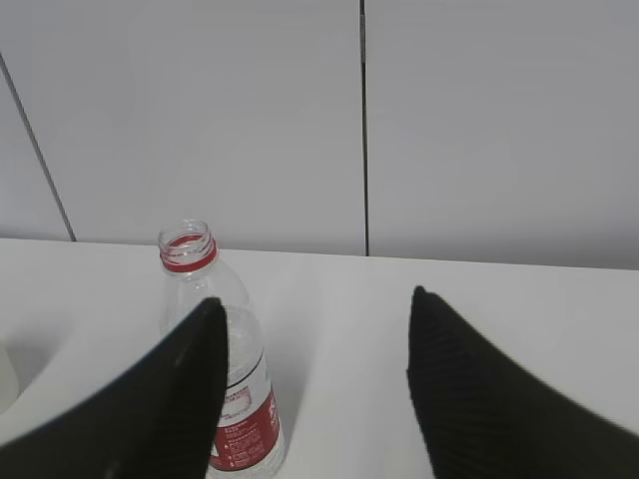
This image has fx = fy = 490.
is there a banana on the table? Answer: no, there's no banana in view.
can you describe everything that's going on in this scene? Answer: a clear plastic bottle with a red ring at its neck and a red label stands on a white surface, with plain pale panels behind it. two dark, blurry gripper fingers reach in from the bottom of the view. part of a whitish object also peeks in at the left edge.
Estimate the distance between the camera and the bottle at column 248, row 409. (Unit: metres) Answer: Approximately 0.331 m
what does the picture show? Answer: it shows a clear bottle with a red label on a white surface, with two dark gripper fingers in the foreground.
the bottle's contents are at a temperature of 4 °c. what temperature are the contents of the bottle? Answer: 4 °c
